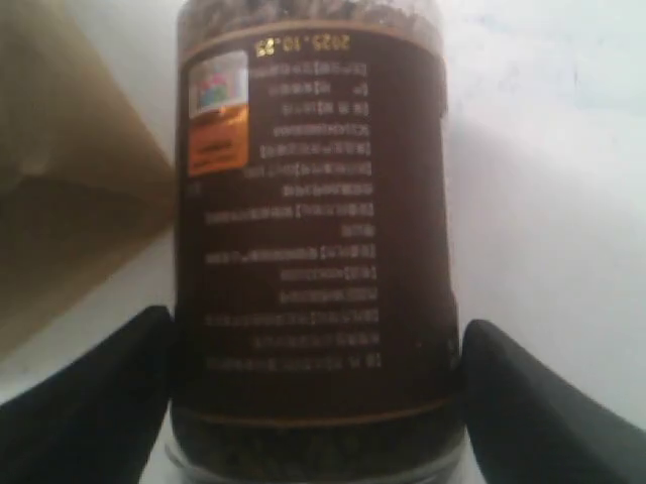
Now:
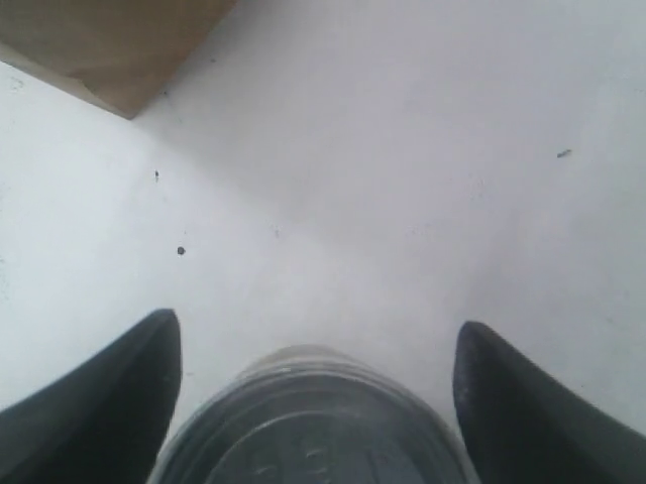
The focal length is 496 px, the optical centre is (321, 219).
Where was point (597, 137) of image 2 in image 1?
out of view
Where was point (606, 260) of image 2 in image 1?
out of view
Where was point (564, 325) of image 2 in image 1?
out of view
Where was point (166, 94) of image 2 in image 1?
out of view
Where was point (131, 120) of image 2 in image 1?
out of view
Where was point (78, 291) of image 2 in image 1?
out of view
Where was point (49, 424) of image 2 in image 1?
on the gripper
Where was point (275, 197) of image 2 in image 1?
out of view
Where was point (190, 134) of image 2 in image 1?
out of view
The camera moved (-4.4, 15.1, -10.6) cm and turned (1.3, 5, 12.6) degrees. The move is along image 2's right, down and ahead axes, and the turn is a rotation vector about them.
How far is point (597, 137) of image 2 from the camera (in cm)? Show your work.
In image 1: out of view, so can't triangulate
Estimated depth ≈ 23.9 cm
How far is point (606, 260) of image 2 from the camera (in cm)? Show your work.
In image 1: out of view, so can't triangulate
Estimated depth ≈ 23.5 cm
